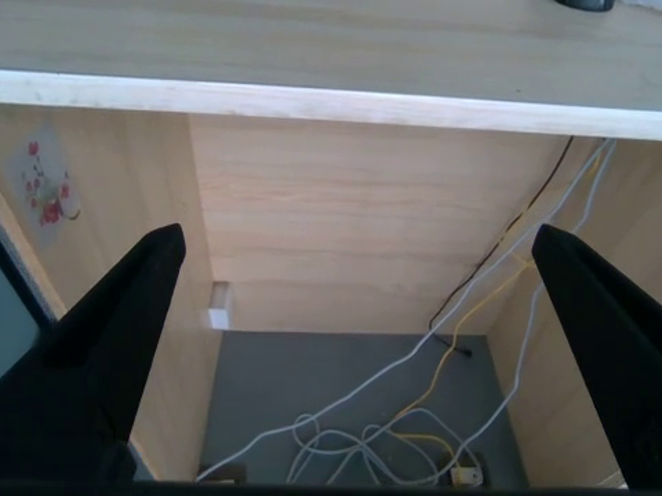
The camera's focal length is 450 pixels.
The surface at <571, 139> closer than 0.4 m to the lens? Nope.
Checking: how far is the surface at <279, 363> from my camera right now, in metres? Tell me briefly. The surface at <279, 363> lies at roughly 1.206 m from the camera.
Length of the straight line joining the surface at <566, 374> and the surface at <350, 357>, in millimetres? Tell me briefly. The distance from the surface at <566, 374> to the surface at <350, 357> is 526 mm.
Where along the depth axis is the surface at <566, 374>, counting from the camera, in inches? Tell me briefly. The z-distance from the camera to the surface at <566, 374> is 37.3 in.
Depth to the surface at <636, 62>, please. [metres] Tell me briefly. The camera is separated from the surface at <636, 62> by 0.321 m.
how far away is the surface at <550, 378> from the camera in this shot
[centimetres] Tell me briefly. The surface at <550, 378> sits 100.0 cm from the camera.
